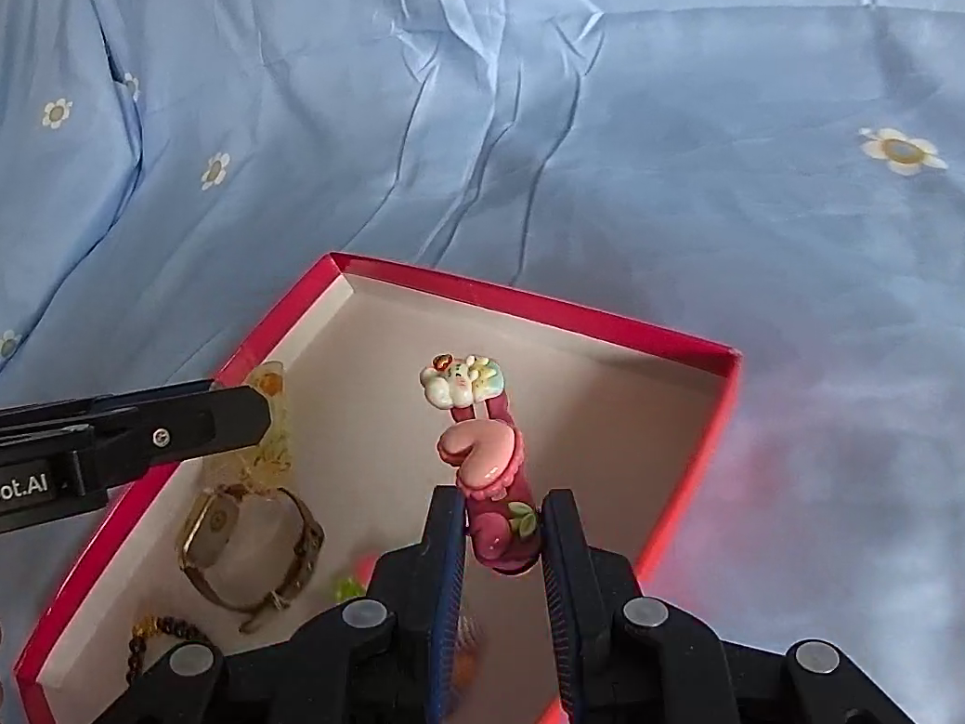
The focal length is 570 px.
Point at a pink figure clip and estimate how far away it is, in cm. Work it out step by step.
Position in the image: (482, 446)
Opposite edges: (457, 471), (525, 449)
Span in the image = sqrt((525 - 457)^2 + (471 - 449)^2) = 71 px
Physical span: about 1.6 cm
Depth = focal length * physical span / span in the image = 570 * 1.6 / 71 = 12.8 cm
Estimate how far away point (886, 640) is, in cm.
12.1
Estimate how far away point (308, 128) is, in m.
0.465
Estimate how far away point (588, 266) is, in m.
0.259
